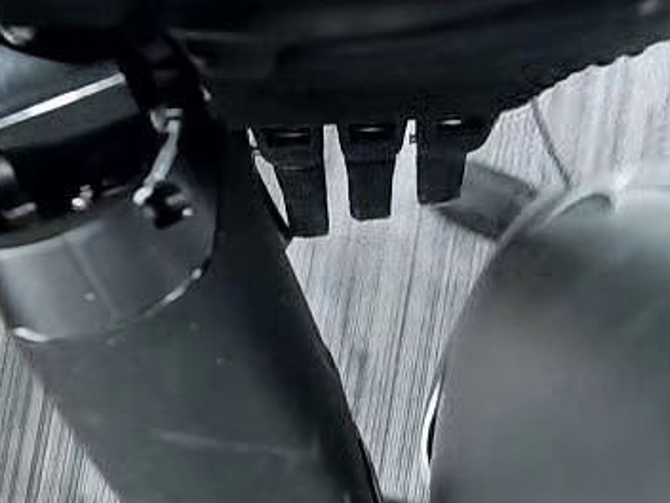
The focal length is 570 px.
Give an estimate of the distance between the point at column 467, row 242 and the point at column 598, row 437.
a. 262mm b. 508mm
b
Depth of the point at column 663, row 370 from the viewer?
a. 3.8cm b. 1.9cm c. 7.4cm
c
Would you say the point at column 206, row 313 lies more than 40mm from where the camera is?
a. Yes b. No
a
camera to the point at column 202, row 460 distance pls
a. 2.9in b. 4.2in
a
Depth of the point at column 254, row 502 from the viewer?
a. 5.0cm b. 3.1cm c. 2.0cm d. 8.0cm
d
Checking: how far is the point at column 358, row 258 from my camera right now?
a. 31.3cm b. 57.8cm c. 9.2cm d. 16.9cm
b
